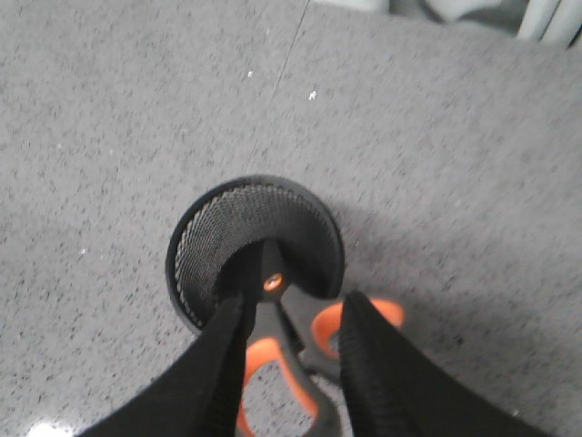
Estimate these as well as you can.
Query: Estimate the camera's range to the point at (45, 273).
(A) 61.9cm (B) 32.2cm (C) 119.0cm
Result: (B)
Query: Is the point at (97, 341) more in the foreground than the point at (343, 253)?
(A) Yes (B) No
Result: (B)
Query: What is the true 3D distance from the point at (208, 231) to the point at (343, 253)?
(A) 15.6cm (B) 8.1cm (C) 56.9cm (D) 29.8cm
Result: (B)
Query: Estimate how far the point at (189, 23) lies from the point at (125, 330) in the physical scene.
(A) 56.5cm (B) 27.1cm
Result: (B)
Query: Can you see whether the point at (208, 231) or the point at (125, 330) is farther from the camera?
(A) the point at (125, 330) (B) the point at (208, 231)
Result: (A)
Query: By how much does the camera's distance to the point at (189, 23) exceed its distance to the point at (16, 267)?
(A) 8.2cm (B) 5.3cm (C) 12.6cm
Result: (A)
